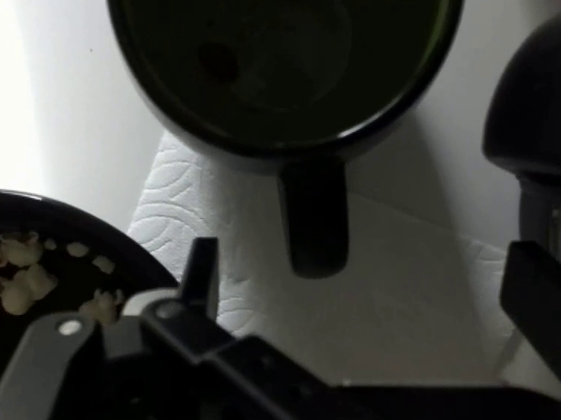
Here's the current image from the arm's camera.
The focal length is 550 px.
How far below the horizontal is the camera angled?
81 degrees.
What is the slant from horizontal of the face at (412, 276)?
1 degree.
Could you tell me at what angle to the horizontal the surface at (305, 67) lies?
4 degrees.
